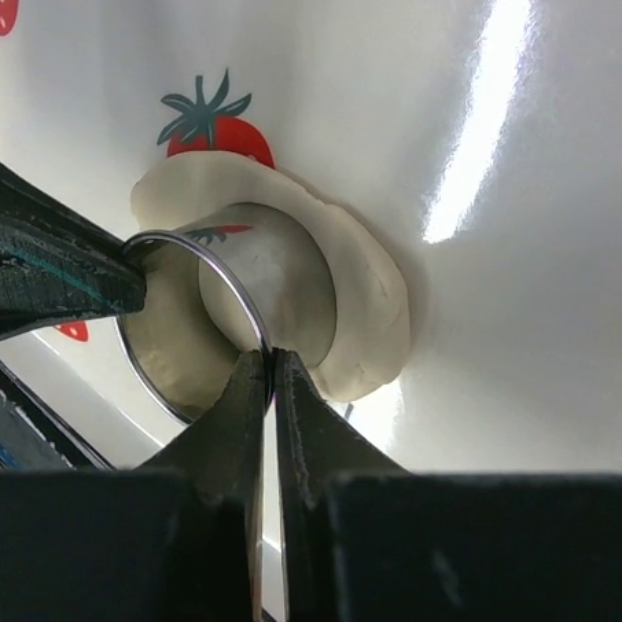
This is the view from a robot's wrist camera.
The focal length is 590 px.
Q: How far is the pale cream dough at (202, 181) laterally from where the fingertips are? Give it in m. Answer in a sentence.
A: The TCP must translate sideways to align with the pale cream dough at (202, 181), by 0.022 m to the left.
Q: What depth does the camera see the pale cream dough at (202, 181) at? Give it in m. Answer in a sentence.
A: The z-distance from the camera to the pale cream dough at (202, 181) is 0.183 m.
